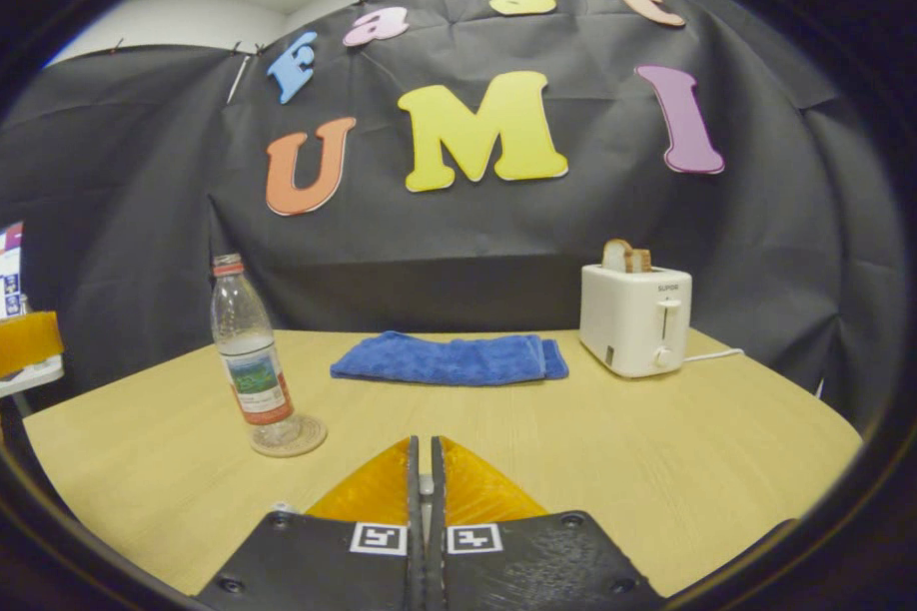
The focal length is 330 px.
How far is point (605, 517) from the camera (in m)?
0.18
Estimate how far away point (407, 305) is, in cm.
76.6
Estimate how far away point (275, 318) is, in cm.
93.3
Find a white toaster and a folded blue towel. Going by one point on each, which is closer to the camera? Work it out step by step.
White toaster: pixel (635, 319), depth ≈ 37.8 cm
Folded blue towel: pixel (451, 356), depth ≈ 55.2 cm
Comparison: 37.8 < 55.2
Closer to the camera: white toaster
